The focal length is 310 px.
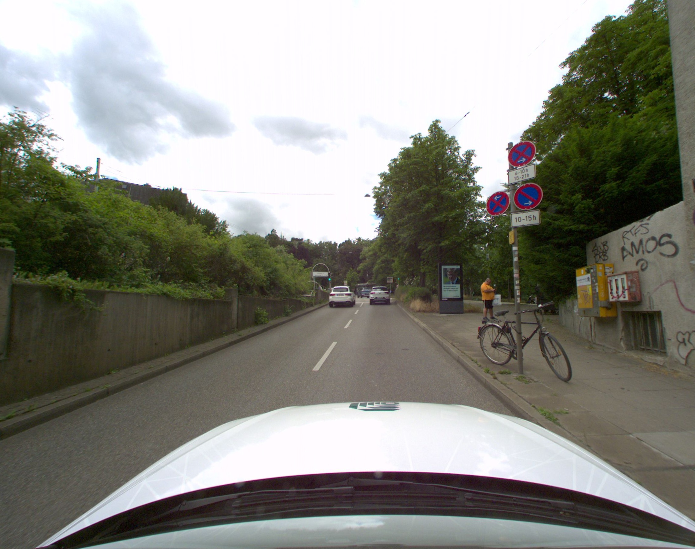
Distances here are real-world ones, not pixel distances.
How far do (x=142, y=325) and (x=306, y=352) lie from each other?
3326mm

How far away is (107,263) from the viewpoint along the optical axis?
7.72m

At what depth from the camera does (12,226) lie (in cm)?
491

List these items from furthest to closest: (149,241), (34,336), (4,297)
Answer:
1. (149,241)
2. (34,336)
3. (4,297)

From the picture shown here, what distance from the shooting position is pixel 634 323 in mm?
5108

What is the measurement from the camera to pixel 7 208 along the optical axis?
5.08m

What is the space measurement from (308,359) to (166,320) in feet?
10.3

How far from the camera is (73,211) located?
6404mm

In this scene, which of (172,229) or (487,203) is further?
(172,229)

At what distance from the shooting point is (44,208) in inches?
218

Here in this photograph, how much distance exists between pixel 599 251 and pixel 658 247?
1.71 metres

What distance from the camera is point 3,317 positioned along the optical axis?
13.1ft

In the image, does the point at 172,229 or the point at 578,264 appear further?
the point at 172,229

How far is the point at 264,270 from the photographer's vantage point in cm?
1428

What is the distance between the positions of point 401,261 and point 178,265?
21.5m

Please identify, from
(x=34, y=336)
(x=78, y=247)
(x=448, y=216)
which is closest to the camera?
(x=34, y=336)

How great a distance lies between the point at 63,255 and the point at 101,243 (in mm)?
1317

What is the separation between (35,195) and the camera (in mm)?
5876

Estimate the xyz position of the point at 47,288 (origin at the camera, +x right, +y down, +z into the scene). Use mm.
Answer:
(-4051, 195, 4477)

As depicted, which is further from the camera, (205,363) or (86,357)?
(205,363)

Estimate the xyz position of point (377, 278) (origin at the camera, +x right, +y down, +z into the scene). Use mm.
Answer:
(6195, 885, 60498)

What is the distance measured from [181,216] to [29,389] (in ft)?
25.7

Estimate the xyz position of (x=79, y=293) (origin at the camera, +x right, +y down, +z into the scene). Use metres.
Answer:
(-3.99, 0.29, 4.90)
